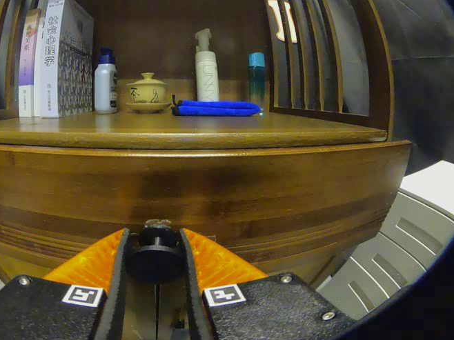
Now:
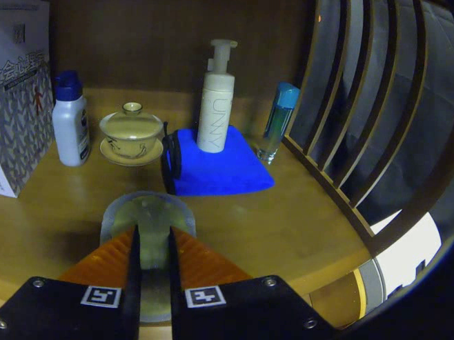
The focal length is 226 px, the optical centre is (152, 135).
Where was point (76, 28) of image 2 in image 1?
[111, 38]
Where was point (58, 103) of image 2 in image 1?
[99, 66]
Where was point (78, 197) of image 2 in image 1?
[106, 116]
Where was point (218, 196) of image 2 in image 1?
[214, 116]
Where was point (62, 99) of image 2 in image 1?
[102, 63]
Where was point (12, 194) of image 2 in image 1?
[56, 114]
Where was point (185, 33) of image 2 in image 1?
[181, 38]
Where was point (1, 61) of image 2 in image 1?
[71, 33]
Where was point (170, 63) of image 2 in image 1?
[173, 58]
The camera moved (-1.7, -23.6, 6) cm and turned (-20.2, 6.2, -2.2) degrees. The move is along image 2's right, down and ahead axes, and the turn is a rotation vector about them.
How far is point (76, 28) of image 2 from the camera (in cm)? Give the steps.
In image 1: (111, 38)
Lens distortion: too large to triangulate
Depth ≈ 29.9 cm
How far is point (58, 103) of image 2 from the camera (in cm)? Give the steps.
In image 1: (99, 66)
Lens distortion: too large to triangulate
Depth ≈ 24.3 cm
